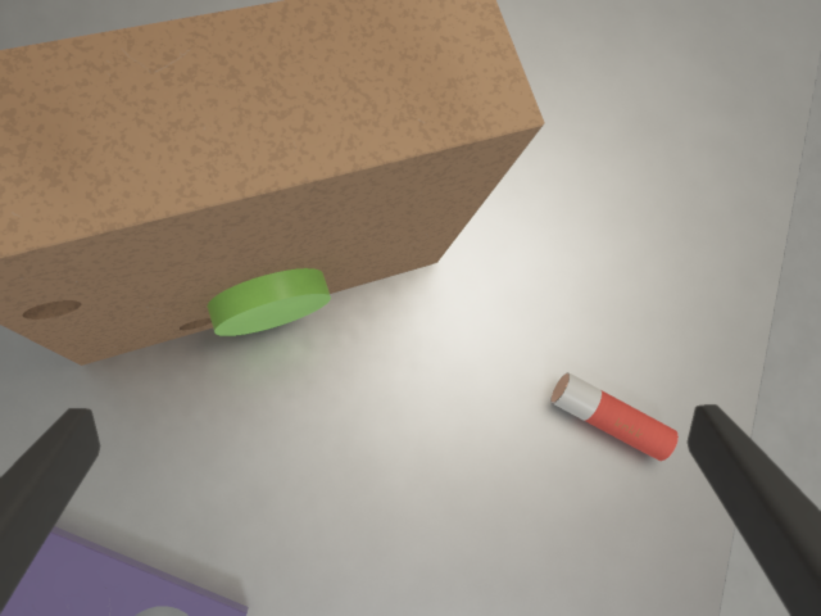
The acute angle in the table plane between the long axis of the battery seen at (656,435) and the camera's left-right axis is 27 degrees.
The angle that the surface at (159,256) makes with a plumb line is 0 degrees.
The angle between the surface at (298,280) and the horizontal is 29 degrees.
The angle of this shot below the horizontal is 73 degrees.
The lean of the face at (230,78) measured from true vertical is 90 degrees.
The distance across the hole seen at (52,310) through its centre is 0.018 meters.
